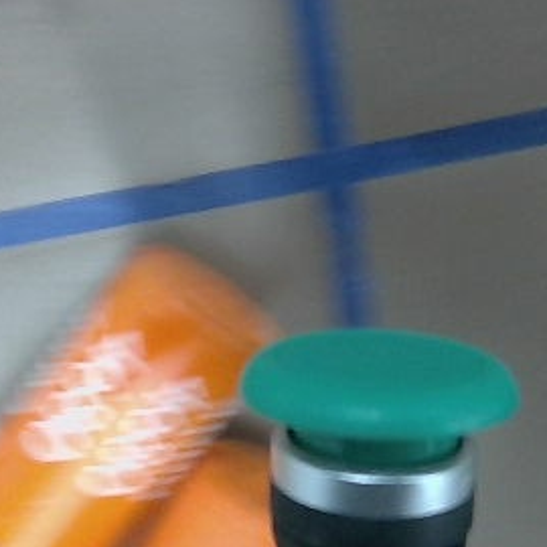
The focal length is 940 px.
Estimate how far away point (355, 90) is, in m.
0.265
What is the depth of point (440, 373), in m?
0.138
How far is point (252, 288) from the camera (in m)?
0.277
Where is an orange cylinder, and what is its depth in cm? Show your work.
Location: (136, 398)
Endpoints: (47, 371), (184, 476)
Apparent size = √((184 − 47)² + (476 − 371)²) = 173 px
Actual size ≈ 4.8 cm
Depth = focal length × actual size / apparent size = 940 × 4.8 / 173 = 26.1 cm
